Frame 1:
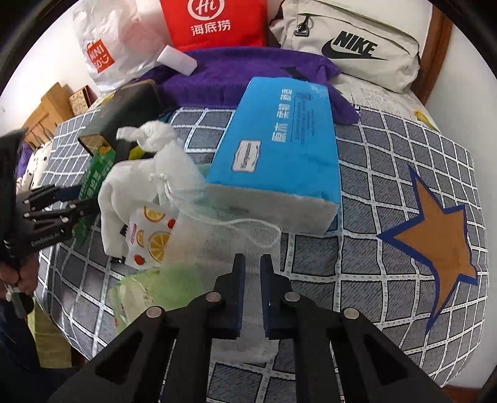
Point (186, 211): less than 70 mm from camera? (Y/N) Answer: N.
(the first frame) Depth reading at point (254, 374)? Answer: 101 mm.
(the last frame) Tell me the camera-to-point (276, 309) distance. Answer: 73 mm.
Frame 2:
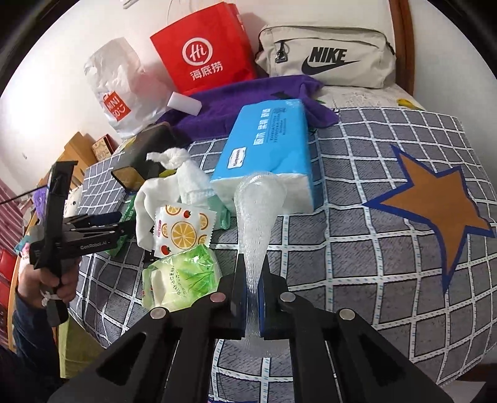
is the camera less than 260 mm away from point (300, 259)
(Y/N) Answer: Y.
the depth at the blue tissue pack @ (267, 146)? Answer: 170 mm.
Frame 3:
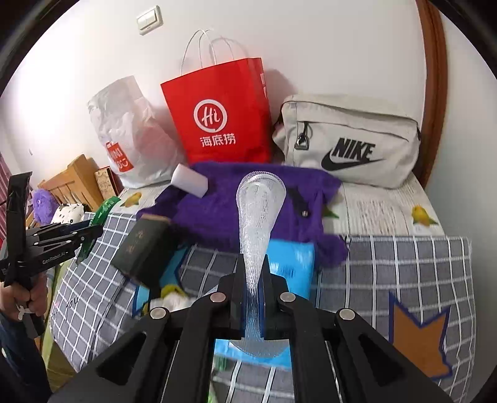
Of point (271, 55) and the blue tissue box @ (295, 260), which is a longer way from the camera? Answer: Point (271, 55).
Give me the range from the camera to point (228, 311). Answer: 70 mm.
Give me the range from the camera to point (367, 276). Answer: 230 mm.
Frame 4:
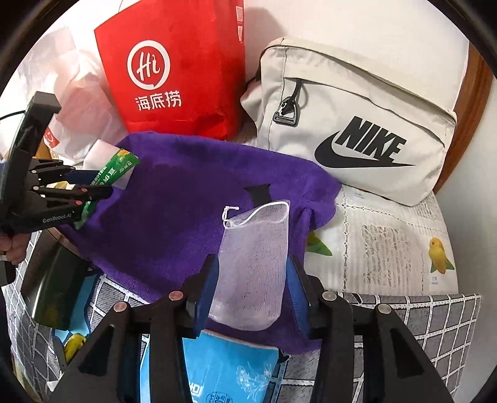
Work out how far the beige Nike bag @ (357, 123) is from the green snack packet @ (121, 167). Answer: 293 mm.
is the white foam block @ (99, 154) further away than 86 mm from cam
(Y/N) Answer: Y.
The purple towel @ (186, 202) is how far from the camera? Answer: 231 mm.
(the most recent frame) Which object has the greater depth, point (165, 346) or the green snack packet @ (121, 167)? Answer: The green snack packet @ (121, 167).
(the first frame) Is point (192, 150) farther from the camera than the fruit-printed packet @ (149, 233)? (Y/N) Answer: Y.
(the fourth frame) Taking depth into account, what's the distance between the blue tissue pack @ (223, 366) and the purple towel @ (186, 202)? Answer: 190 mm.
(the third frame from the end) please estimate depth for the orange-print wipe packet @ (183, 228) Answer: 178 mm.
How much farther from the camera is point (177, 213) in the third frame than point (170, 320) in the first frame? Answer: 333 mm.
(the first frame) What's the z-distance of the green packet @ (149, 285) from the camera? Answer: 115 mm.
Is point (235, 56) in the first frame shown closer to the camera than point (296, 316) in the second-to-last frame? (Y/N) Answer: N.
